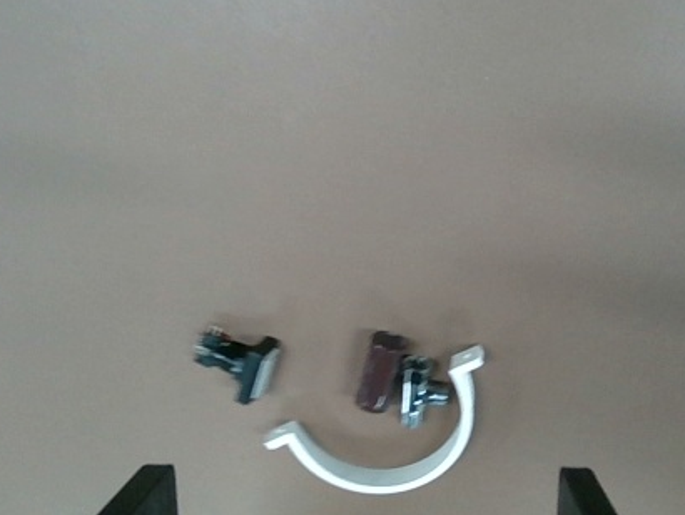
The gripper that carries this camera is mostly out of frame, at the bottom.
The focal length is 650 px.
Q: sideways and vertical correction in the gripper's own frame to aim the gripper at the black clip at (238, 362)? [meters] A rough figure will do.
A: Left by 0.13 m; down by 0.05 m.
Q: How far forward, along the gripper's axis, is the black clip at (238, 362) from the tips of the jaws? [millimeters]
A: 360 mm.
